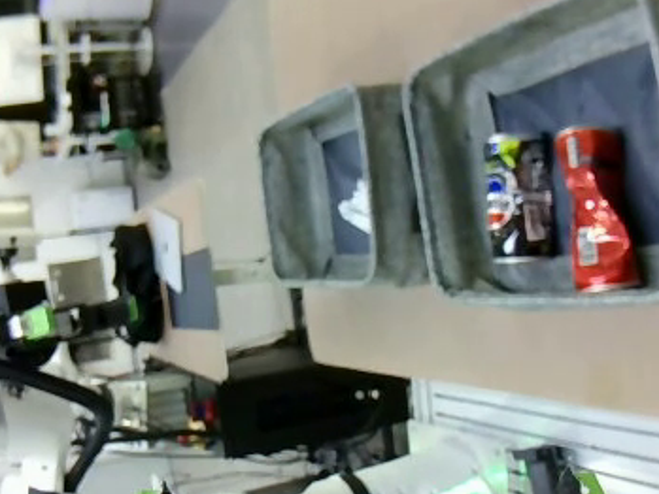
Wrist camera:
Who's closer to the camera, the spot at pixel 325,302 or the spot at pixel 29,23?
The spot at pixel 325,302.
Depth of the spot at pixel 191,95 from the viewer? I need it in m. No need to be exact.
~4.5m.
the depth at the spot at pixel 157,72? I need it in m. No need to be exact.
~5.3m.
